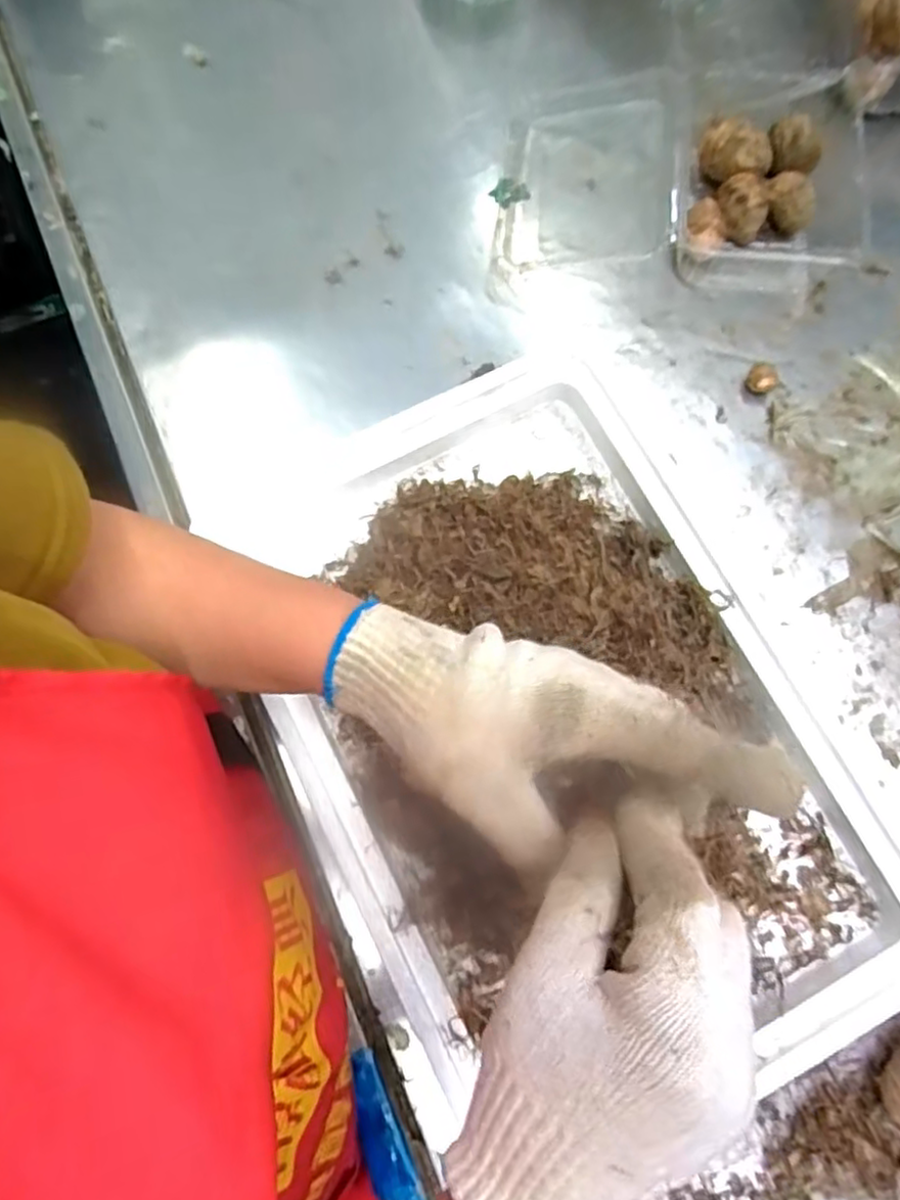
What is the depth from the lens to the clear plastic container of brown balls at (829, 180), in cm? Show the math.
Edge pixels: (767, 71), (767, 294)
Physical size parallel to the image plane ≈ 17.3 cm
Size in the image = 294 - 71 = 223 px
Focal length ≈ 690 px
Depth = focal length × physical size / size in the image = 690 × 17.3 / 223 = 53.5 cm
